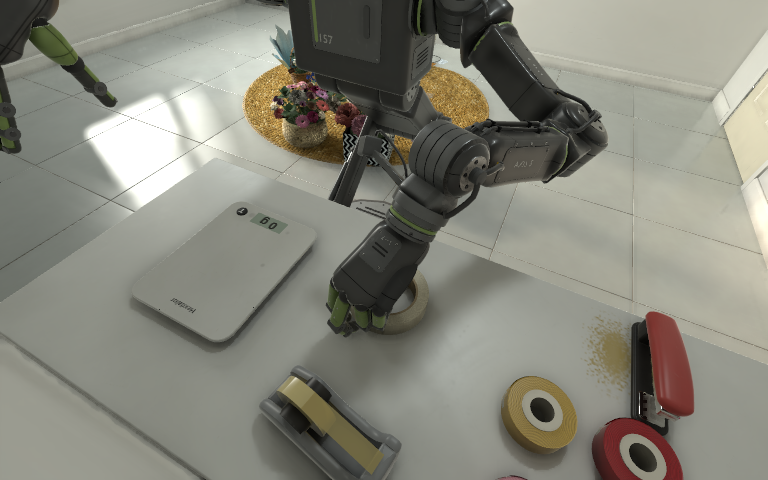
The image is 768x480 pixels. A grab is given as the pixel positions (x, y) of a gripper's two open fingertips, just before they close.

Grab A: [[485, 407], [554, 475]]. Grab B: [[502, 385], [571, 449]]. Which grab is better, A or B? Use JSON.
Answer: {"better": "B", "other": "slips"}

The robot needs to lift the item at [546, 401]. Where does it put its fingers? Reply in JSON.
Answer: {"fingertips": [[505, 382], [568, 454]]}

